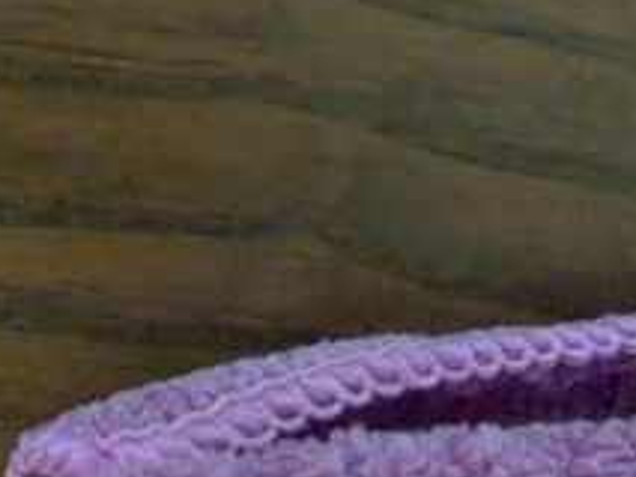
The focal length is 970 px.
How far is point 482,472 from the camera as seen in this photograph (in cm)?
7.7

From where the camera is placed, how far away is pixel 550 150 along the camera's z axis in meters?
0.09

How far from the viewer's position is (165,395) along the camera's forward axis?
0.08 m

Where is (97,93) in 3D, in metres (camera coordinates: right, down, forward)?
(-0.019, -0.012, 0.083)

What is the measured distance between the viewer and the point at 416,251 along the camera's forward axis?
92mm

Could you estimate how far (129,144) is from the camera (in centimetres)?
8.4

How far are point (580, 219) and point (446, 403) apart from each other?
24 millimetres

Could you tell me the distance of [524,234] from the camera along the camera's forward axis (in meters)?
0.10

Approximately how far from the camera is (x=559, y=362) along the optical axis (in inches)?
3.50

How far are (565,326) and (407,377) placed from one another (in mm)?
18

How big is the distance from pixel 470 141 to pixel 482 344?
1.9 cm

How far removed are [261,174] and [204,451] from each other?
0.03 m

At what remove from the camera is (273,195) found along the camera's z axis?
88 millimetres

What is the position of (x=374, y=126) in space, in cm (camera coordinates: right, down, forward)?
(0.5, -1.0, 8.9)

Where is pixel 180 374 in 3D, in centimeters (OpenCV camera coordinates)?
(-1.3, 1.3, 8.8)

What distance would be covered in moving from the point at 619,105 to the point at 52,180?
0.05 metres

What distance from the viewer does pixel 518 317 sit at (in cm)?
9.7
